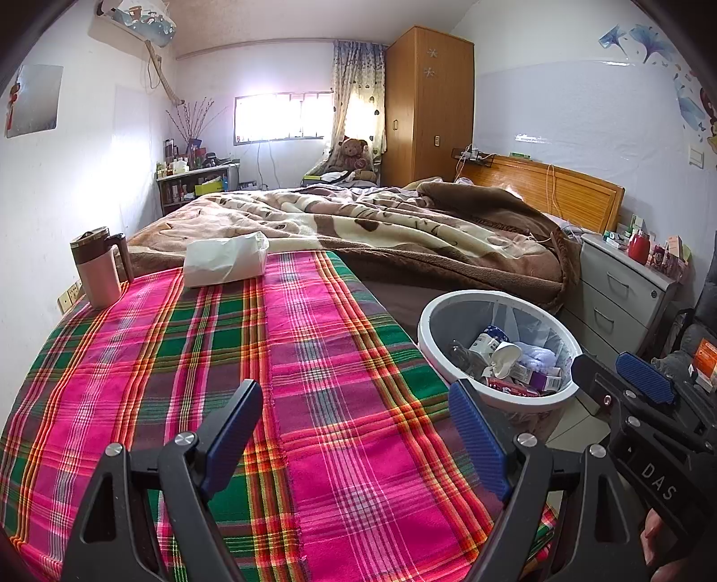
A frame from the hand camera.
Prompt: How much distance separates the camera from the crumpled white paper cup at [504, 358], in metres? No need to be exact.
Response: roughly 0.30 metres

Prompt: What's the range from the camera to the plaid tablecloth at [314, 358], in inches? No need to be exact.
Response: roughly 11 inches

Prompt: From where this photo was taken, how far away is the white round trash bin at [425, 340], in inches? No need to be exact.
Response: roughly 12 inches

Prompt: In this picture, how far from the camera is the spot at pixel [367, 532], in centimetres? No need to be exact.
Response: roughly 13 centimetres

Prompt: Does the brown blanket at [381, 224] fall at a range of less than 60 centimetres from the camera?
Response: no

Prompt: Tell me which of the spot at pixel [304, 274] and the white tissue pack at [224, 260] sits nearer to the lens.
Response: the white tissue pack at [224, 260]

